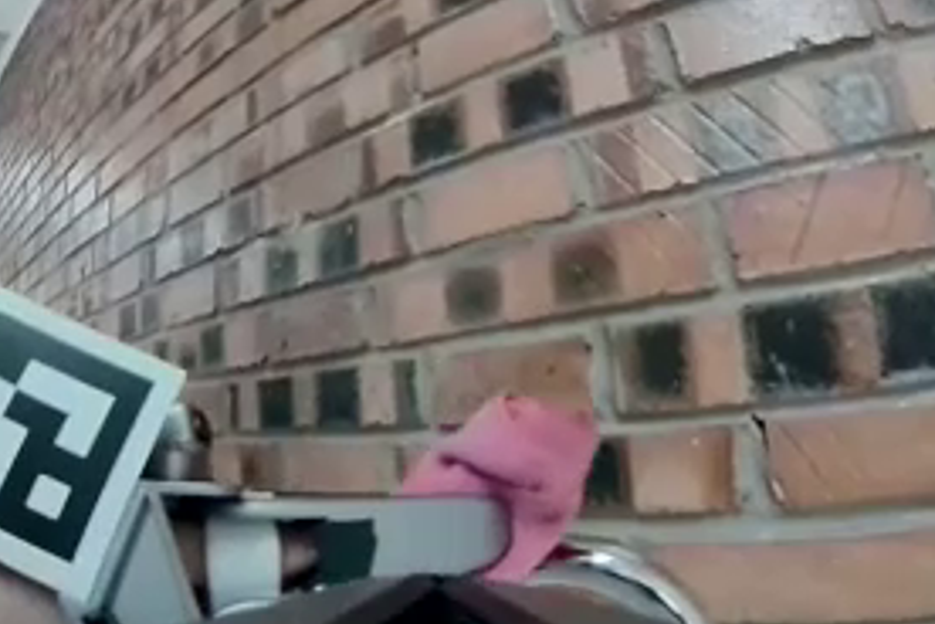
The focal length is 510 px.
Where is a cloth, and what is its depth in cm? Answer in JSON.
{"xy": [523, 452], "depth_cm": 18.2}
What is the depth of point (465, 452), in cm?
18.6
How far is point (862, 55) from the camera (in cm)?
20.2
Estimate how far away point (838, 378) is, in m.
0.21
